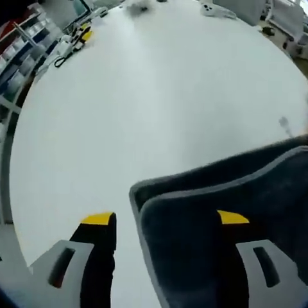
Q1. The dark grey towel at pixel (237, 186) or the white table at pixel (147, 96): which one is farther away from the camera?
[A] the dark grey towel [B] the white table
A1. B

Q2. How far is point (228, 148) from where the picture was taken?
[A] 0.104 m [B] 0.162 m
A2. B

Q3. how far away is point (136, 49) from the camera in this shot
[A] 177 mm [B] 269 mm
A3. B

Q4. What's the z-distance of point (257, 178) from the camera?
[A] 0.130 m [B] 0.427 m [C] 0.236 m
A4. A

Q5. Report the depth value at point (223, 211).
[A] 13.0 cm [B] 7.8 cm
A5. A

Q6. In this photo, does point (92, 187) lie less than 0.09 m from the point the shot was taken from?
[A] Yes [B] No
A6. B

